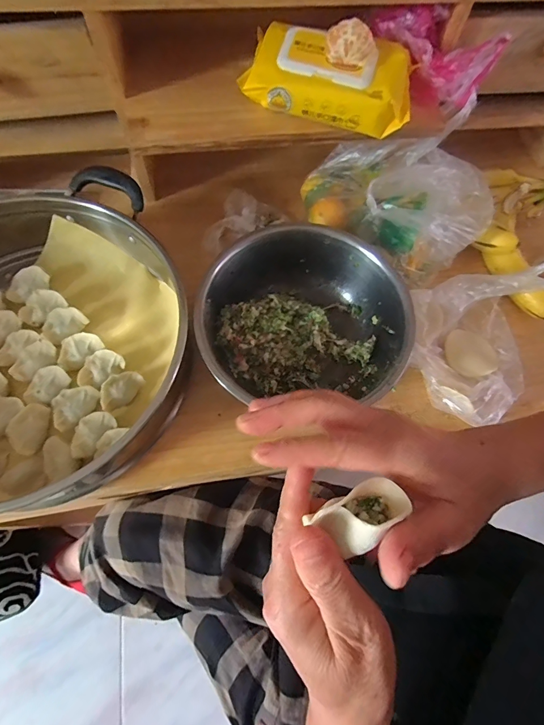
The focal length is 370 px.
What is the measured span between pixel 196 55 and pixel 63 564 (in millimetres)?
815

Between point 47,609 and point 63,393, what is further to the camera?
point 47,609

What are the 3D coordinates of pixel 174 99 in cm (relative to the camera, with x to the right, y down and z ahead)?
(-11.0, -29.6, 41.2)

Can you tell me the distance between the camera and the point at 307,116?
1.257 feet

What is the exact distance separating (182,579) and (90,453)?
0.171 m

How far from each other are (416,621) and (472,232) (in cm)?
39.6

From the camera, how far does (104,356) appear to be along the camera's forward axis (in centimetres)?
40.1

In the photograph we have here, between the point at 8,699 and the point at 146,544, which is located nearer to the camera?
the point at 146,544

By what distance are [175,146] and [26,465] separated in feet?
1.187

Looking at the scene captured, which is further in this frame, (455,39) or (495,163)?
(495,163)

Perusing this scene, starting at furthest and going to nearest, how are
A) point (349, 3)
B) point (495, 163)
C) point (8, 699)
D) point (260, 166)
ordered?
1. point (8, 699)
2. point (495, 163)
3. point (260, 166)
4. point (349, 3)

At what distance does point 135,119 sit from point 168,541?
0.464 m

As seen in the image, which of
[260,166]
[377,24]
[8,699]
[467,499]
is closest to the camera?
[467,499]

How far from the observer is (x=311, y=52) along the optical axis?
0.366 meters

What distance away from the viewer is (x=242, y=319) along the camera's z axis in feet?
1.345

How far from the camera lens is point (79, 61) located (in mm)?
369

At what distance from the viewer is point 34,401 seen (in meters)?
0.392

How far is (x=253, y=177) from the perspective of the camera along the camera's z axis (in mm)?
557

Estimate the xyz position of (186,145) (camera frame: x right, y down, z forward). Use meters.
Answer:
(-0.090, -0.228, 0.385)

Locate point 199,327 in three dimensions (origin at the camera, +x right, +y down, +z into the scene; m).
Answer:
(-0.072, -0.035, 0.367)

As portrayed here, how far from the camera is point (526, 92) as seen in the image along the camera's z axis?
482mm

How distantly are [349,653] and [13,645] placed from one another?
41.67 inches

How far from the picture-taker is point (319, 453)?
186mm
